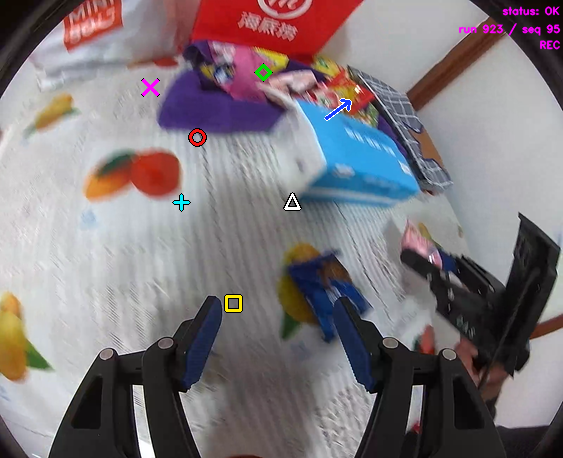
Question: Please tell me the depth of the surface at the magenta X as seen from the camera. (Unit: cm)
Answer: 16.8

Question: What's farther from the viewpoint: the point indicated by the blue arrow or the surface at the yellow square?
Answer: point indicated by the blue arrow

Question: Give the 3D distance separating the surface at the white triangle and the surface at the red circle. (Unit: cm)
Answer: 10.5

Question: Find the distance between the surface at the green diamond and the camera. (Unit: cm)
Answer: 18.5

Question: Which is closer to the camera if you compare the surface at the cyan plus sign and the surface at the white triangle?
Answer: surface at the cyan plus sign

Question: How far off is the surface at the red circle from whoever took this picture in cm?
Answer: 16.8

